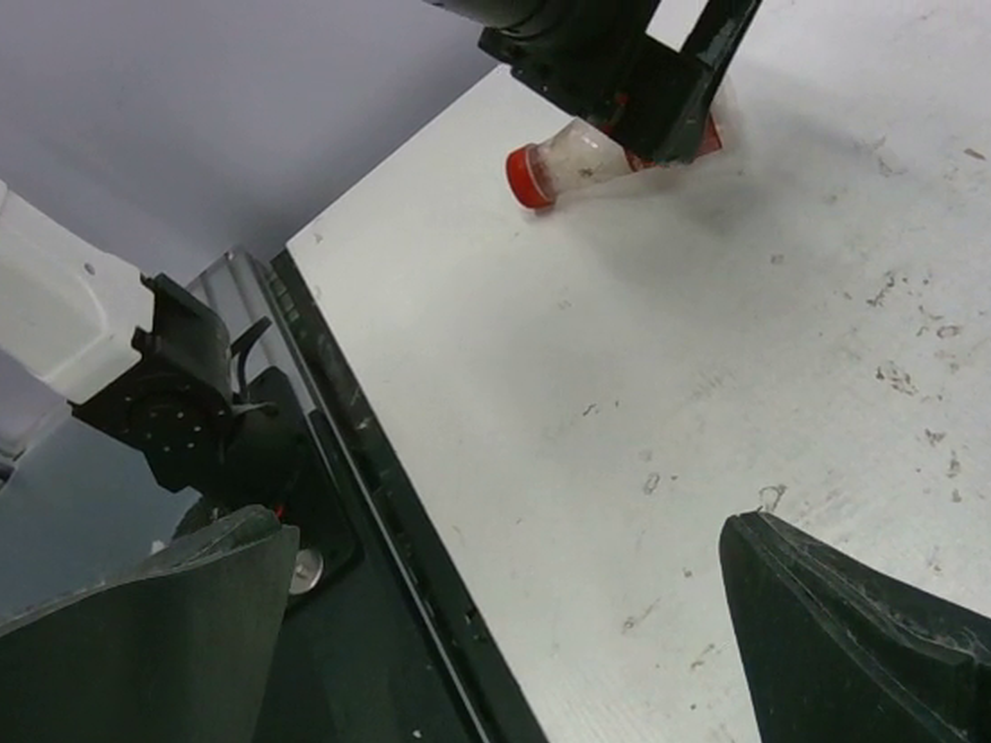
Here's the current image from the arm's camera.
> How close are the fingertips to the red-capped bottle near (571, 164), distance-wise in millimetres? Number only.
393
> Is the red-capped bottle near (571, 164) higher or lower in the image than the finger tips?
higher
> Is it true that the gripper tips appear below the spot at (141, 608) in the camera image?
no
